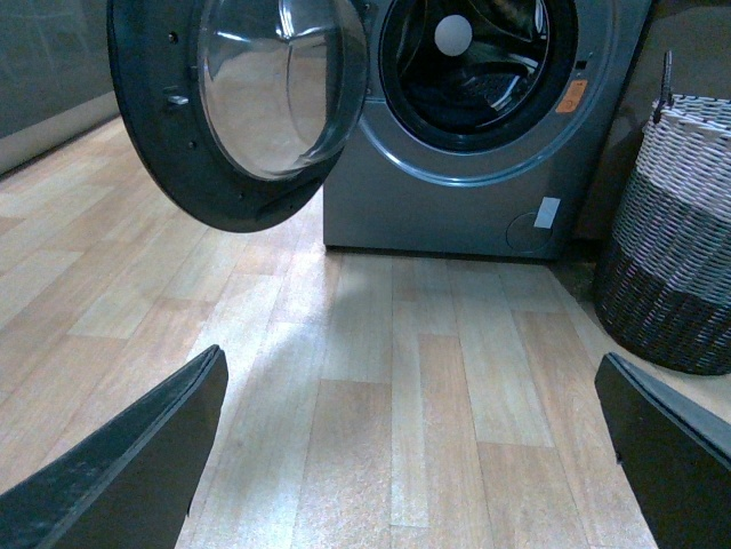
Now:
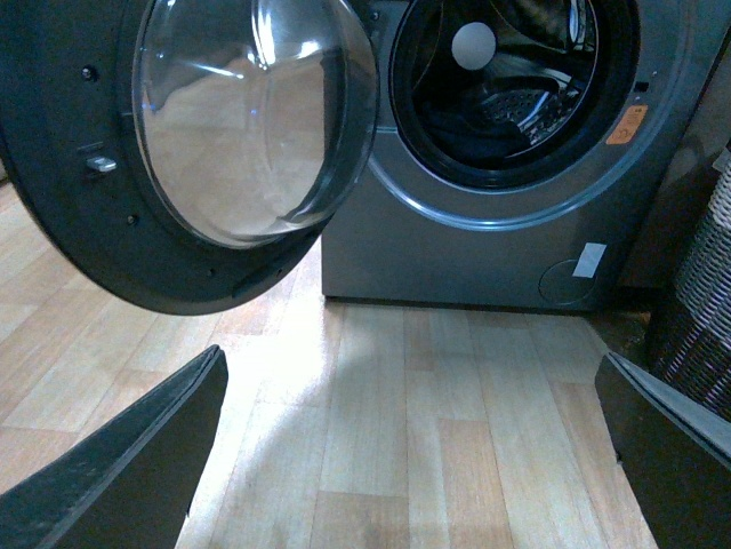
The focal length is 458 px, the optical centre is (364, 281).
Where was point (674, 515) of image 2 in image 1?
on the gripper
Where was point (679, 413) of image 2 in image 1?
on the gripper
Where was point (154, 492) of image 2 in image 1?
on the gripper
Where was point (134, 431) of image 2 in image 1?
on the gripper
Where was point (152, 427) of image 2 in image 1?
on the gripper
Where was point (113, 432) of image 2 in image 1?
on the gripper
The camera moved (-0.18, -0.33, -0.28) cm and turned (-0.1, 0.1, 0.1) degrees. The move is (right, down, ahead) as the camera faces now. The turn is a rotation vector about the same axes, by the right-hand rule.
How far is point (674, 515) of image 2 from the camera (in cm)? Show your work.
Match in image 1: it moves with the camera, so can't triangulate
Depth: about 7.8 cm
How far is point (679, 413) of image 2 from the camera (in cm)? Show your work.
Match in image 1: it moves with the camera, so can't triangulate
Depth: about 7.8 cm
